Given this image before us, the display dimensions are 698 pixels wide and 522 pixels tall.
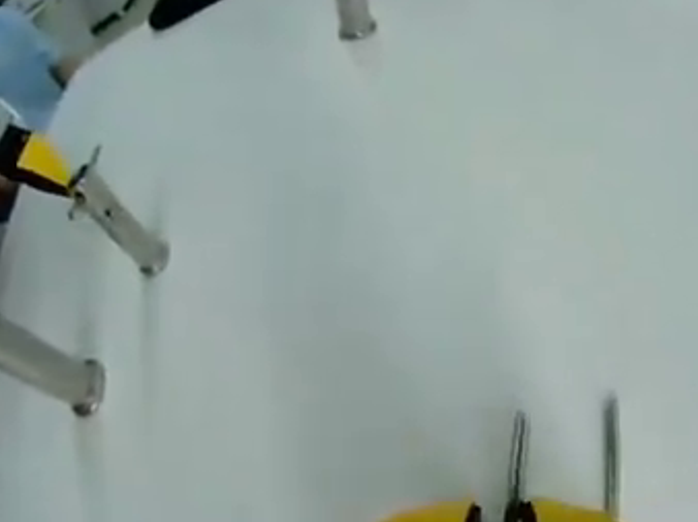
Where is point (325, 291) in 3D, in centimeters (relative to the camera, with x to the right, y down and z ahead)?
(-0.9, 1.1, 16.3)

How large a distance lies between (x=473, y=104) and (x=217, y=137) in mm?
142

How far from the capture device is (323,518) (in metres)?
0.121

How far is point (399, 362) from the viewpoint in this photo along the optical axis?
14.1 centimetres

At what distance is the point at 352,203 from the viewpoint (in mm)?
183

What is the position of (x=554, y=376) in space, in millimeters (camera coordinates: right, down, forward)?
(64, 36, 123)

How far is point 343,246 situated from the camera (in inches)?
6.78

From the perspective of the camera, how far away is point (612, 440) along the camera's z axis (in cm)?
10.6

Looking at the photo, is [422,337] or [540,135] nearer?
[422,337]

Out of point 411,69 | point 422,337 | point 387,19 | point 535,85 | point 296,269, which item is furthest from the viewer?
point 387,19

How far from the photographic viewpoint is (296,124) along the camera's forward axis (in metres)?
0.224

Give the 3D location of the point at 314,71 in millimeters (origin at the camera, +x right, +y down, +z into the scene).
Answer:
(-27, -114, 251)

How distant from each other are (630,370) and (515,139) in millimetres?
113

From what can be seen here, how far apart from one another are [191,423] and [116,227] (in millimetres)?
85

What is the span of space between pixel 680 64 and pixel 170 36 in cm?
43.8

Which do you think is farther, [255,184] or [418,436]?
[255,184]

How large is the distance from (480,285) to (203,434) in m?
0.115

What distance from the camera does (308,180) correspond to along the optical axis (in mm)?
198

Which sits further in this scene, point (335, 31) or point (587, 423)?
point (335, 31)

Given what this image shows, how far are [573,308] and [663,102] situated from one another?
139 millimetres

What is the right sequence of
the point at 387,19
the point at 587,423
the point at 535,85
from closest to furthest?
the point at 587,423 → the point at 535,85 → the point at 387,19

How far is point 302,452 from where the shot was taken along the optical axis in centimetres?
13.4

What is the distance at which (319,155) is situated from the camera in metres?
0.205
